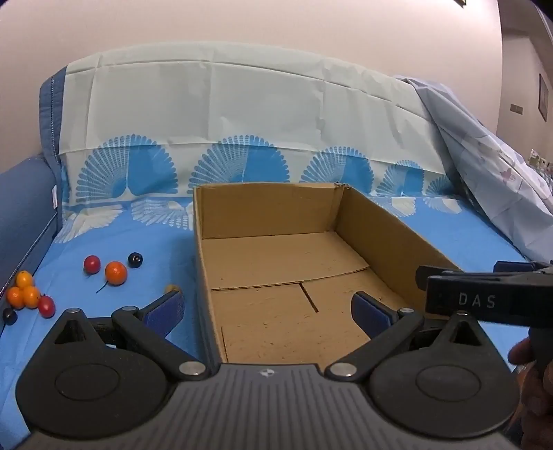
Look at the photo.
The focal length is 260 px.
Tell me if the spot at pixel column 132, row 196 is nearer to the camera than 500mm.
No.
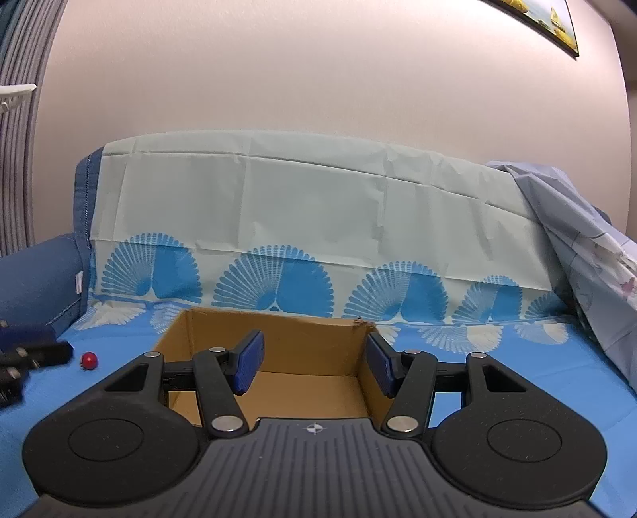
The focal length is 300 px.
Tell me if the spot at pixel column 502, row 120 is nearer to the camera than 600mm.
No.
